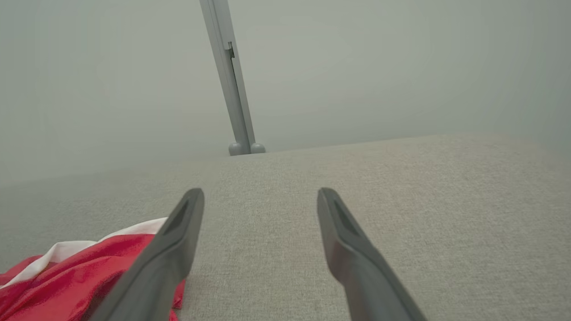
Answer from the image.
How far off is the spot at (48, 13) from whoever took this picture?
about 611 mm

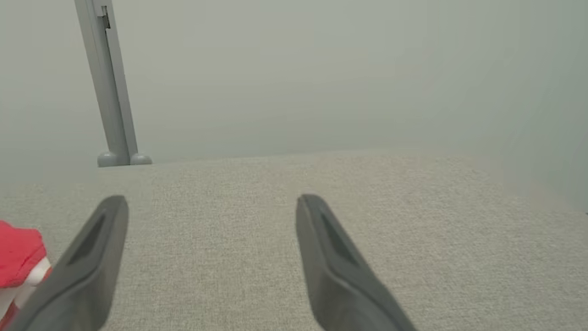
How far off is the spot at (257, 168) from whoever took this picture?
about 446 mm

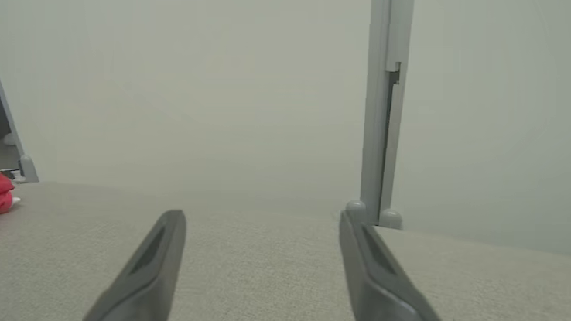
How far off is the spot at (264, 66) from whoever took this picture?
about 717 mm

